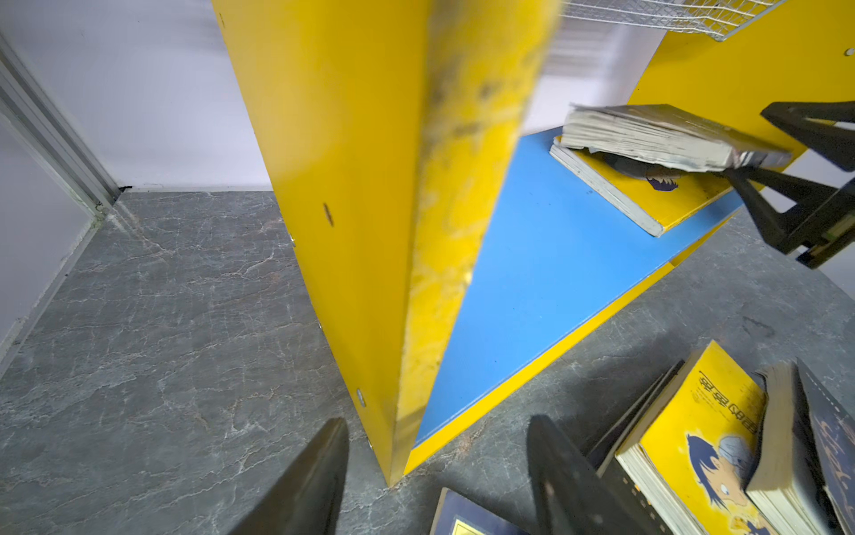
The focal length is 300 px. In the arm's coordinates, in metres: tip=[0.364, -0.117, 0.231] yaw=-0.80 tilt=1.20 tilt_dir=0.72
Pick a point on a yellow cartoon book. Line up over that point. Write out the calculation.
Yellow cartoon book: pixel (687, 452)
Going straight down, the gripper lands at: (397, 509)
Gap right in the image ≈ 0.234 m
Gap up in the image ≈ 0.028 m
Image right, in the arm's axes = (cos(yaw), sin(yaw)) = (cos(-0.80), sin(-0.80)) = (0.697, -0.717)
Image up, in the arm's axes = (-sin(yaw), cos(yaw)) = (0.717, 0.697)
Move = gap right × image right + gap up × image up = 0.234 × (0.697, -0.717) + 0.028 × (0.717, 0.697) = (0.183, -0.148) m
Goal = tip + move = (0.364, -0.117) + (0.183, -0.148) = (0.547, -0.265) m
Distance to move = √(0.183² + (-0.148)²) = 0.235 m
Lined up to begin with (within 0.02 m)? 0.235 ≥ 0.02, so no
